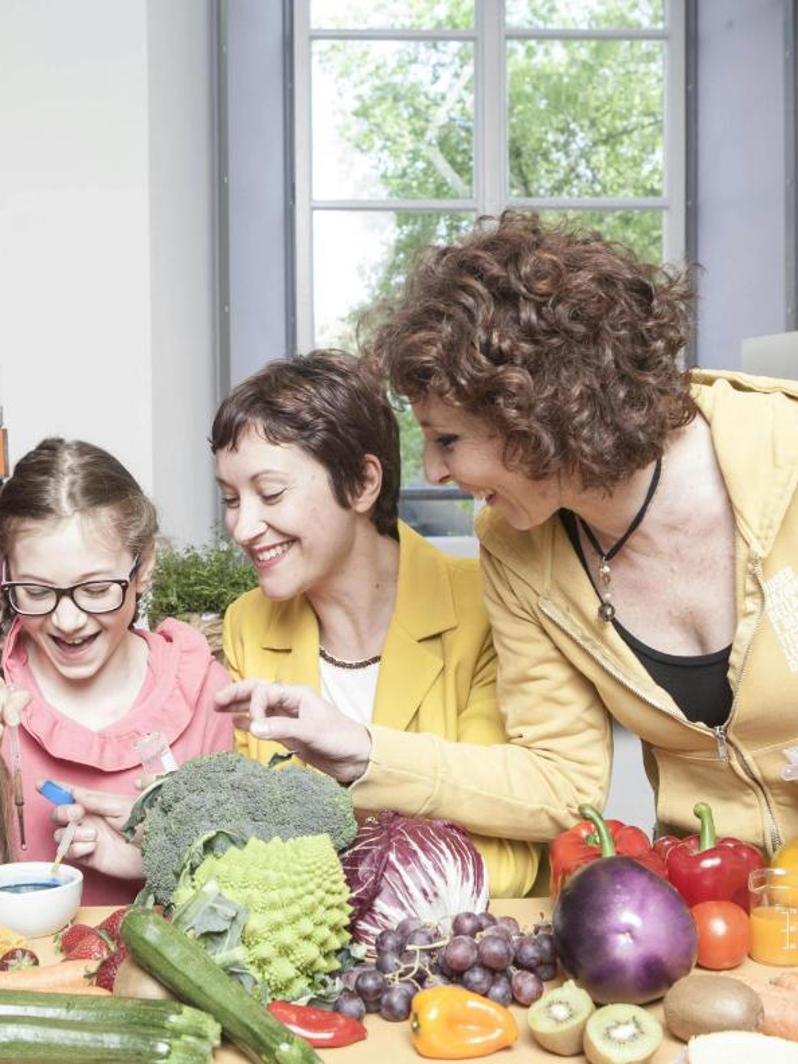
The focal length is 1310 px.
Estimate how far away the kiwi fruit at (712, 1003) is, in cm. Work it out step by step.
Endpoints: (662, 1014), (761, 999)
Real size ≈ 9.8 cm
Size in the image = √((761 - 662)² + (1014 - 999)²) = 100 px
Depth = focal length · real size / size in the image = 1310 · 9.8 / 100 = 128.4 cm
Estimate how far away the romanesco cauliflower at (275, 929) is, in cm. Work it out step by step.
Endpoints: (174, 912), (352, 912)
Real size ≈ 18.1 cm
Size in the image = 352 - 174 = 178 px
Depth = focal length · real size / size in the image = 1310 · 18.1 / 178 = 133.2 cm
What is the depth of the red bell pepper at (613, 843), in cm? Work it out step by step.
Endpoints: (548, 857), (661, 857)
Real size ≈ 13.7 cm
Size in the image = 661 - 548 = 113 px
Depth = focal length · real size / size in the image = 1310 · 13.7 / 113 = 158.8 cm
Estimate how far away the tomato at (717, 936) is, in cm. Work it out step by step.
Endpoints: (721, 900), (721, 971)
Real size ≈ 7.7 cm
Size in the image = 971 - 900 = 71 px
Depth = focal length · real size / size in the image = 1310 · 7.7 / 71 = 142.1 cm
